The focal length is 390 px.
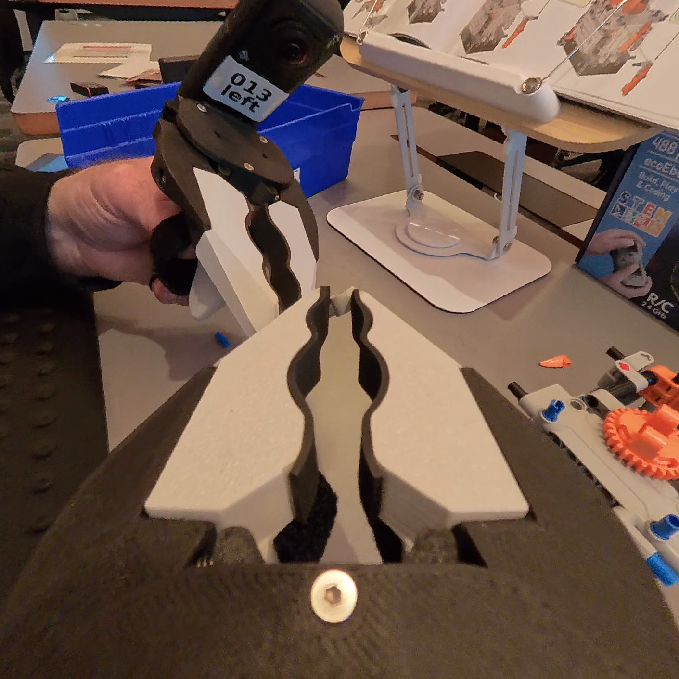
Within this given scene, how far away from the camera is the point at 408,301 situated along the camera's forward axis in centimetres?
36.5

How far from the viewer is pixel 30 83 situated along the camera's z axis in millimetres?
715

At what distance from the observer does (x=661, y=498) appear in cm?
13.9

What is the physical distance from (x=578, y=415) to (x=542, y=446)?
10.7cm

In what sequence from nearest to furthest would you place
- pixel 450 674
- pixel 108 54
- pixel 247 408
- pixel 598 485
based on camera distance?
pixel 450 674 < pixel 247 408 < pixel 598 485 < pixel 108 54

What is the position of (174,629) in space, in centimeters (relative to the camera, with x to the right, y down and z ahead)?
(-2.0, 3.4, 4.7)

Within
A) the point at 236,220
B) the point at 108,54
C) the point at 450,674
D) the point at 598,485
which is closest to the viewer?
the point at 450,674

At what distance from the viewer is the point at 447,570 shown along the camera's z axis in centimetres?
5.3

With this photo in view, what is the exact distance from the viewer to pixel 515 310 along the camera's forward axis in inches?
14.25

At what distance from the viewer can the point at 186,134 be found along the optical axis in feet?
0.629

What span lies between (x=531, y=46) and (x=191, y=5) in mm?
1749

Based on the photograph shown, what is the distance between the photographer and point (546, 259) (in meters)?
0.421

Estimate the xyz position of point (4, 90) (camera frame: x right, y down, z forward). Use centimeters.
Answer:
(-141.3, -105.3, 160.7)

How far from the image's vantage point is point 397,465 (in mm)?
71

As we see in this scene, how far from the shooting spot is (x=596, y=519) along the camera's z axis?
0.207 ft

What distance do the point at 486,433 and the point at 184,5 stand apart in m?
1.976

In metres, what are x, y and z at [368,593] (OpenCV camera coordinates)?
(0.004, 0.033, 0.051)

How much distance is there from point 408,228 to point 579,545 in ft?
1.351

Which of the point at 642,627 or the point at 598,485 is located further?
the point at 598,485

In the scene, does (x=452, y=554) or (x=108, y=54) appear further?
(x=108, y=54)

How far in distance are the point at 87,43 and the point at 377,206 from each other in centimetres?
111.4

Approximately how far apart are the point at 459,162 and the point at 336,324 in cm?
44.5

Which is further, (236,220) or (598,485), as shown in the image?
(236,220)
